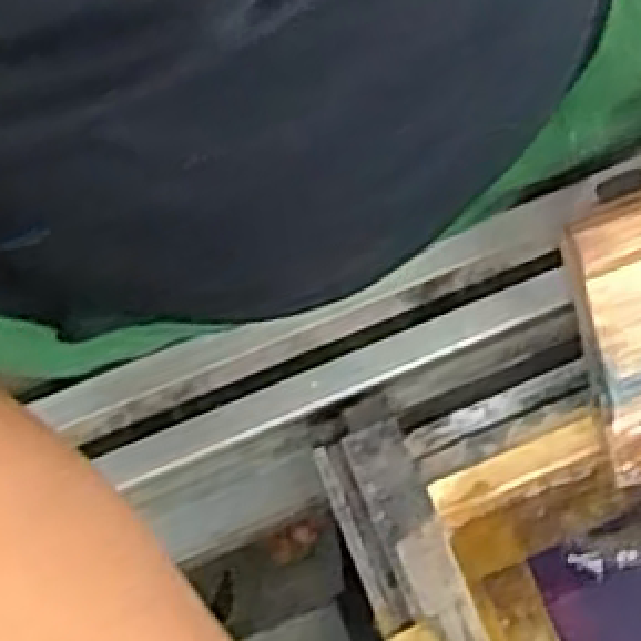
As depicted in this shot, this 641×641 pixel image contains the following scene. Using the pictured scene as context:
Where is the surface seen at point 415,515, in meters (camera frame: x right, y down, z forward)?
(0.040, 0.082, 0.531)

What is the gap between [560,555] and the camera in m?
0.542

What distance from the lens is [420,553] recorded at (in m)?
0.525

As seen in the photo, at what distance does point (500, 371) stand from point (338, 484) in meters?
0.085

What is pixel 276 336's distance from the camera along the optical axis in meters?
0.581

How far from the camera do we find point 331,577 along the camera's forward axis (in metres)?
0.561

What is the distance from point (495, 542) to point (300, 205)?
0.231 meters

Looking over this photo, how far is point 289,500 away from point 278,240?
0.206 meters

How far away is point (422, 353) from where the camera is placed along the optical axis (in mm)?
553

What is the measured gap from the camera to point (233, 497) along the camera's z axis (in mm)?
557

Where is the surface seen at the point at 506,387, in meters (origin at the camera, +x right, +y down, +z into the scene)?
(0.081, 0.029, 0.544)

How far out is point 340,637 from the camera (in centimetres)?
55.3

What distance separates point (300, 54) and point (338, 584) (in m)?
0.309

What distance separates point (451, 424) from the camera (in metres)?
0.543

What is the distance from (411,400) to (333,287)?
0.149m

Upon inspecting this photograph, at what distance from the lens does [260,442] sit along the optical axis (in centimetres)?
56.3

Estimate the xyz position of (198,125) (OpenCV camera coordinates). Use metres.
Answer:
(-0.031, -0.051, 0.332)

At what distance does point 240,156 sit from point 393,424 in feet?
0.733
